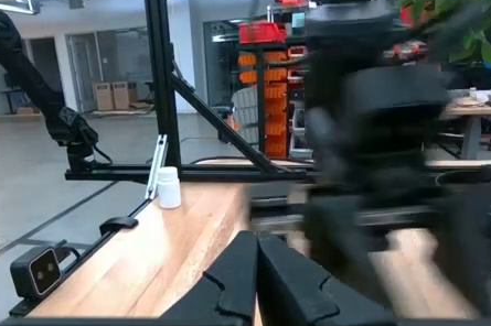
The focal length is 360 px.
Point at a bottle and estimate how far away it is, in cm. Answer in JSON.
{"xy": [168, 181], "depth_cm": 63.2}
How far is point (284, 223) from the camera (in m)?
0.219
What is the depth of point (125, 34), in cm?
453.6
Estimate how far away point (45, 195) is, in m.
3.162
